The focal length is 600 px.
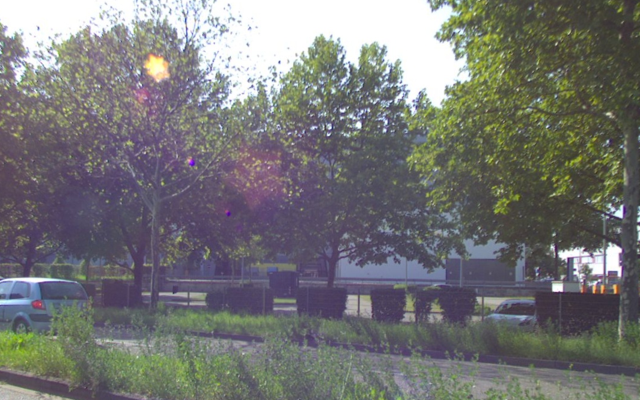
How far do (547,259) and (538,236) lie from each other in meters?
0.83

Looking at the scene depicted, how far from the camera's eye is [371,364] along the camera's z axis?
11164 mm

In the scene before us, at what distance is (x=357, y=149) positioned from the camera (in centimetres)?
2769

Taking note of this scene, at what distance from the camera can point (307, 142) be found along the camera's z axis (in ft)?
96.5

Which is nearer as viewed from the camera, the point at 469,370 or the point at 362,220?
the point at 469,370

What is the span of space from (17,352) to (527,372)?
27.9ft

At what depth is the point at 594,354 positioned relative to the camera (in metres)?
11.1

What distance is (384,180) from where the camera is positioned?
2703 centimetres

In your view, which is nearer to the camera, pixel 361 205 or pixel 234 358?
pixel 234 358

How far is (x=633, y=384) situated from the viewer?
959 cm

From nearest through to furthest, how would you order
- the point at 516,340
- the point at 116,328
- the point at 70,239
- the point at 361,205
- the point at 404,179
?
the point at 116,328 → the point at 516,340 → the point at 404,179 → the point at 361,205 → the point at 70,239

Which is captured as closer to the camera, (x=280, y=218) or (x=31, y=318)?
(x=31, y=318)

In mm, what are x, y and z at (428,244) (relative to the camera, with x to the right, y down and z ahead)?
(4871, 1989, 27898)

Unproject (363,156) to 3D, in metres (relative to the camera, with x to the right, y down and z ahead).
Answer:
(1.84, -1.78, 26.35)

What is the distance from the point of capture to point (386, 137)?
27.0 m

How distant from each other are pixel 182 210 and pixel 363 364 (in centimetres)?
2437

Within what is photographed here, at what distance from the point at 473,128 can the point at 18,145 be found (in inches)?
841

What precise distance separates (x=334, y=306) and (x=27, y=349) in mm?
18360

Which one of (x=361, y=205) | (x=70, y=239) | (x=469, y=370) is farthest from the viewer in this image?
(x=70, y=239)

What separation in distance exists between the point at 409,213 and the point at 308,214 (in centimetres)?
425

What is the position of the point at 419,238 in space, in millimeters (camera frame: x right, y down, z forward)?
(4920, 1941, 30674)

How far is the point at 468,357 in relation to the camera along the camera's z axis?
39.7 feet

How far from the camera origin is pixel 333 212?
25538 millimetres
